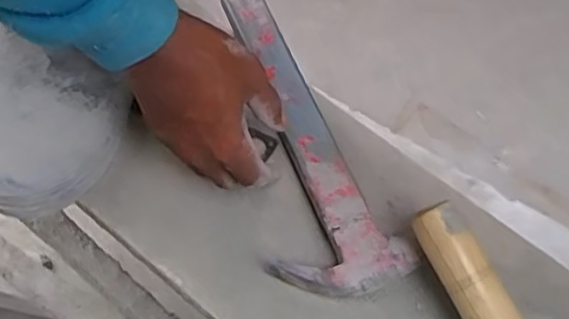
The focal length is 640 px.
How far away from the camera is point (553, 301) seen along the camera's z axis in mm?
448

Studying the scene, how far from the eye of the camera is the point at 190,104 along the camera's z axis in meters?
0.39

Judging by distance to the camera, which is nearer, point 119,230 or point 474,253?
point 474,253

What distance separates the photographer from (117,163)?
48.7cm

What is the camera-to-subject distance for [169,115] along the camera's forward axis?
0.40m

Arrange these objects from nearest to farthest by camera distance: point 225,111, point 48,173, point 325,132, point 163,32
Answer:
point 163,32 < point 225,111 < point 48,173 < point 325,132

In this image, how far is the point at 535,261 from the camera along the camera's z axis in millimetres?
463

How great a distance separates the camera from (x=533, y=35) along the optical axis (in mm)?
2113

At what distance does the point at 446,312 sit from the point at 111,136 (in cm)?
27.1

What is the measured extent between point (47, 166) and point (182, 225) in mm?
101

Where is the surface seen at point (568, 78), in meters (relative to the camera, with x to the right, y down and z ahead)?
(0.907, -0.258, 2.022)

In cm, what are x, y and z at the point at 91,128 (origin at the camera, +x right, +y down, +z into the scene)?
(-13.7, -2.2, 46.4)

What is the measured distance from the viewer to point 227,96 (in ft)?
1.28

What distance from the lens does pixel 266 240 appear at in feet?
1.51

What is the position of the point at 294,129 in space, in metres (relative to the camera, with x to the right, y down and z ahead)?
(0.007, -0.022, 0.486)

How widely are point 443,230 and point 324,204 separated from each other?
94 mm

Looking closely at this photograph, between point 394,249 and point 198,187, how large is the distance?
15.2 cm

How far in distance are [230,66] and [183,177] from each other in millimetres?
125

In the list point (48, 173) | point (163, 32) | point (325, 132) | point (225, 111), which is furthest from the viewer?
point (325, 132)

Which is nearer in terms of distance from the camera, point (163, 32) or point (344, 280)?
point (163, 32)

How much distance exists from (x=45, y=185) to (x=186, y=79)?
5.27 inches

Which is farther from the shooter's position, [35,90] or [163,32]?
[35,90]

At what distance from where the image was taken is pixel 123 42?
1.165ft
